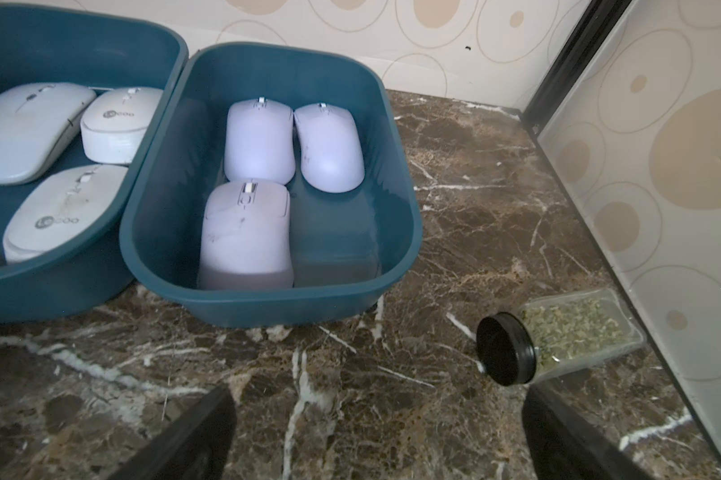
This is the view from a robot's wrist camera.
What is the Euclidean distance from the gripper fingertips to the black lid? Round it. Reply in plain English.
Right now, the black lid is 5 inches from the gripper tips.
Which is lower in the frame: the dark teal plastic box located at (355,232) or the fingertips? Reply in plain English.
In the frame, the fingertips appear lower than the dark teal plastic box located at (355,232).
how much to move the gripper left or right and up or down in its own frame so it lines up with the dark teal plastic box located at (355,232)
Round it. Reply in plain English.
To line the gripper up with the dark teal plastic box located at (355,232) in its own frame, it should move 1 inch to the left and 1 inch down.
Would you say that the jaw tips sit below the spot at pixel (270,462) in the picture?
No.
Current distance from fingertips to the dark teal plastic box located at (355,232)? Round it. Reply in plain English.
The dark teal plastic box located at (355,232) lies roughly 7 inches from the fingertips.
